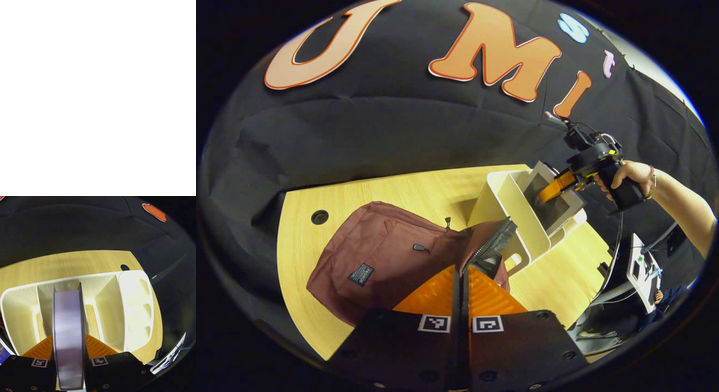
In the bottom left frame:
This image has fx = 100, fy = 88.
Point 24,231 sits 155 millimeters from the camera.
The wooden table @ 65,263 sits 383 millimeters from the camera.
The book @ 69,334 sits 103 millimeters from the camera.
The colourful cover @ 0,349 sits 138 millimeters from the camera.
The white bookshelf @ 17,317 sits 170 millimeters from the camera.
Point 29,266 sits 329 millimeters from the camera.
